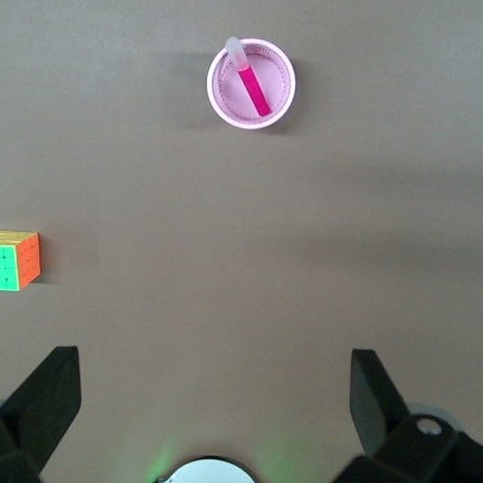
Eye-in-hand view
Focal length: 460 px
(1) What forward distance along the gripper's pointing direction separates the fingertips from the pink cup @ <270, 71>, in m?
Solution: 0.398 m
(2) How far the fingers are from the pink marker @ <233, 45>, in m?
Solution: 0.352 m
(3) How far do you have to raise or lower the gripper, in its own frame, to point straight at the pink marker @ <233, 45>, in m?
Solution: 0.188 m up
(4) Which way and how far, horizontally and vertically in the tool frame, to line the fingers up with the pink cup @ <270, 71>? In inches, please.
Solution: 1.6 in right, then 7.2 in up
